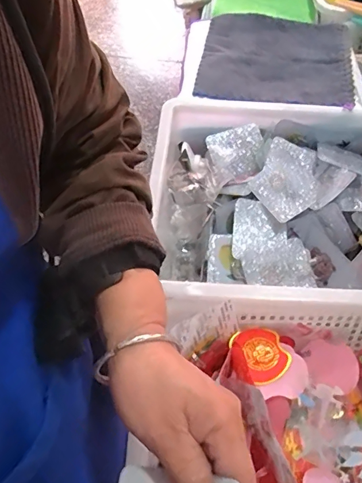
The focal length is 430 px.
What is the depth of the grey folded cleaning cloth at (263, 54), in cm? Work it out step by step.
Edge pixels: (201, 56), (351, 65)
Actual span ≈ 26.6 cm
Span in the image = sqrt((351 - 201)^2 + (65 - 56)^2) = 150 px
Depth = focal length * actual span / span in the image = 430 * 26.6 / 150 = 76.3 cm
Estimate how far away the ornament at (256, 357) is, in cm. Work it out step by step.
Edge pixels: (230, 357), (292, 357)
Actual span ≈ 6.4 cm
Span in the image = 292 - 230 = 62 px
Depth = focal length * actual span / span in the image = 430 * 6.4 / 62 = 44.4 cm
